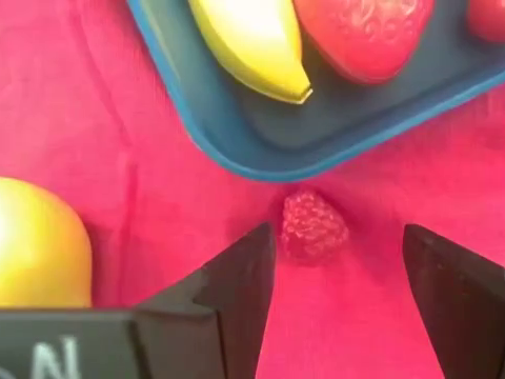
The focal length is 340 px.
(1) Pulling the lemon to centre it in the picture: is the trailing edge its left or right side?
Solution: left
(2) For the lemon to come late in a sideways sweep across the picture, which side should the sweep start on, left or right?
Solution: right
